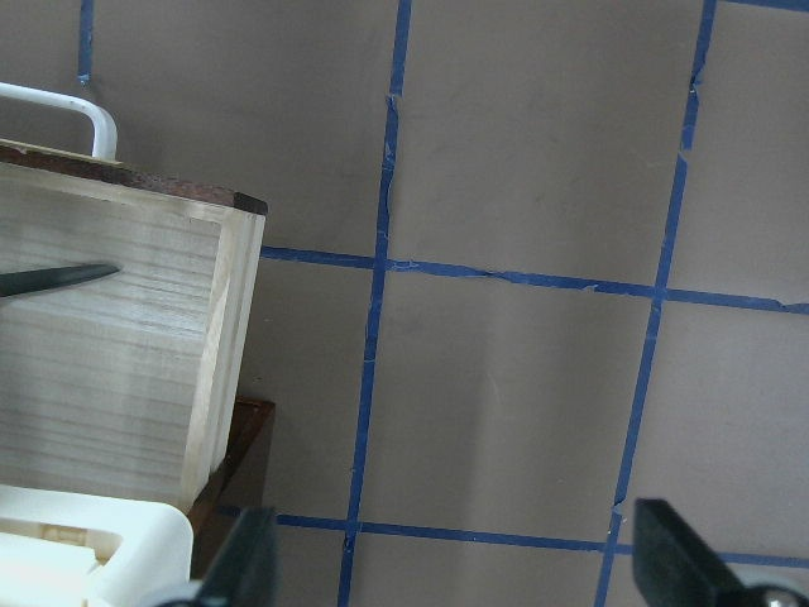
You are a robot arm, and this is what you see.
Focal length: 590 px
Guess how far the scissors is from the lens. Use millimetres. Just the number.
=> 364
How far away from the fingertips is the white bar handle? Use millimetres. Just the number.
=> 290
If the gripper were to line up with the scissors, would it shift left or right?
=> left
